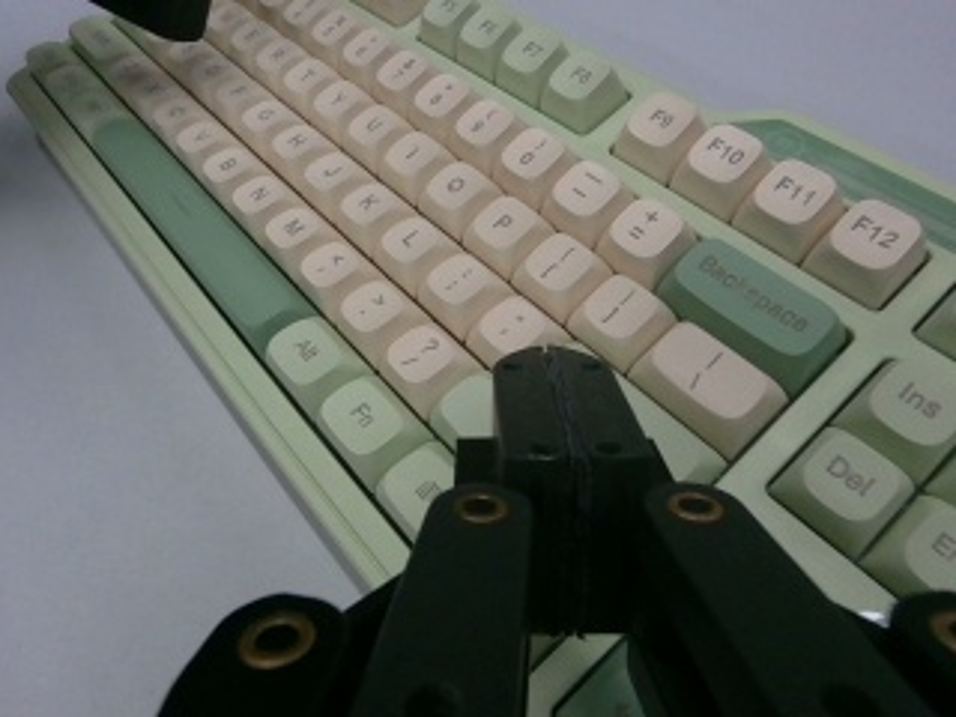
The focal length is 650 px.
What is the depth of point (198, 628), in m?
0.15
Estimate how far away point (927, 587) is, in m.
0.10
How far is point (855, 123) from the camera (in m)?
0.20
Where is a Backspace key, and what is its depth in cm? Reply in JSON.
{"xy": [751, 315], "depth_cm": 13.1}
